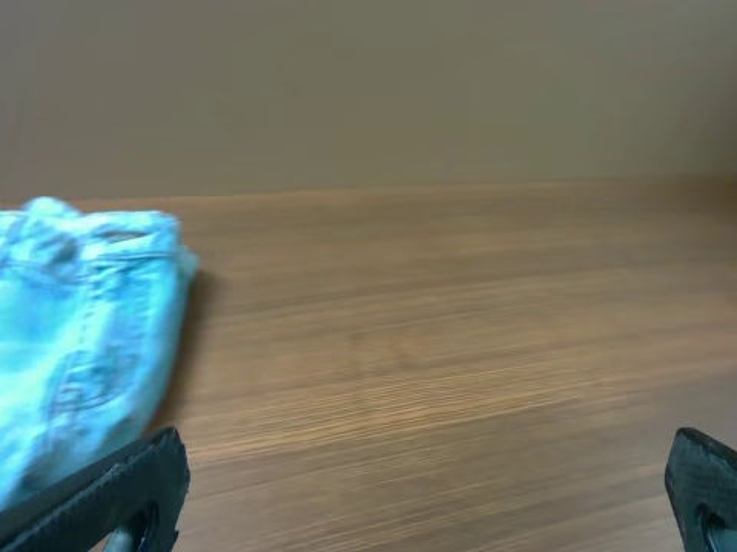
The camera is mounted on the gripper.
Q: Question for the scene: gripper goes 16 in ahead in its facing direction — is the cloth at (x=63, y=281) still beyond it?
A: no
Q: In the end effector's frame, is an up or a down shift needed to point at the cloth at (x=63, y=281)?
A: In the gripper's own frame, the vertical direction toward the cloth at (x=63, y=281) is down.
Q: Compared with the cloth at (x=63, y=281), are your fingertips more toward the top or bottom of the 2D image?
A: The fingertips are closer to the bottom edge than the cloth at (x=63, y=281).
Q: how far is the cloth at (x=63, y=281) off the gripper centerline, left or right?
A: Roughly 25 cm to the left for the cloth at (x=63, y=281).
